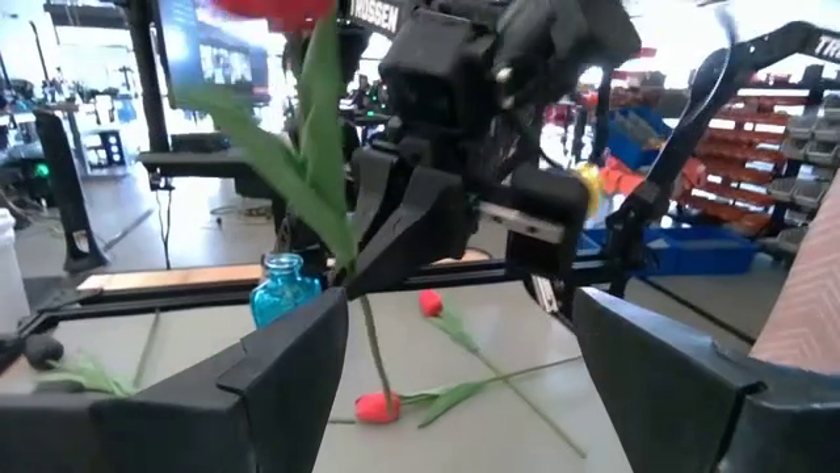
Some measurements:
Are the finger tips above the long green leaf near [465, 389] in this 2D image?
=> Yes.
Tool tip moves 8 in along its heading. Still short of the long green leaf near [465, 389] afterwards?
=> Yes.
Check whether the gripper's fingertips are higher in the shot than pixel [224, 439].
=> Yes.
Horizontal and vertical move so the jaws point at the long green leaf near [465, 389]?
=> Right: 1.5 in / down: 10.8 in.
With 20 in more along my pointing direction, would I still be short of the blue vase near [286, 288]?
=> No.
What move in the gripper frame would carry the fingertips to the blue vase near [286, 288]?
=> Left: 7.0 in / down: 6.9 in / forward: 14.5 in.
